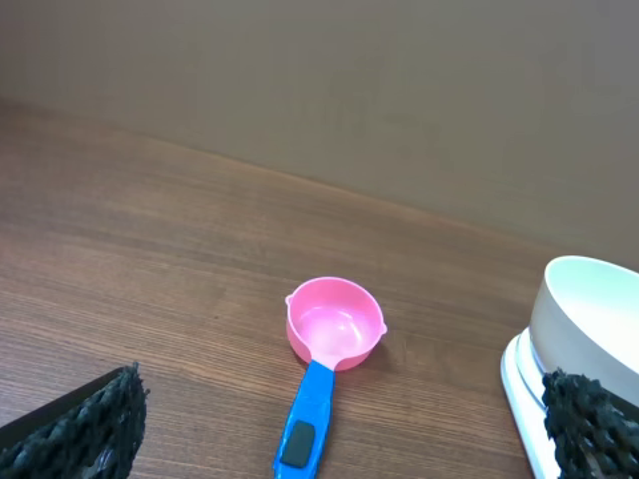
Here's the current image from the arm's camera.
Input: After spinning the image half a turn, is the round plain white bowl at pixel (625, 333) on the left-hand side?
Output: yes
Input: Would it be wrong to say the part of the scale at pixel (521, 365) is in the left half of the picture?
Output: yes
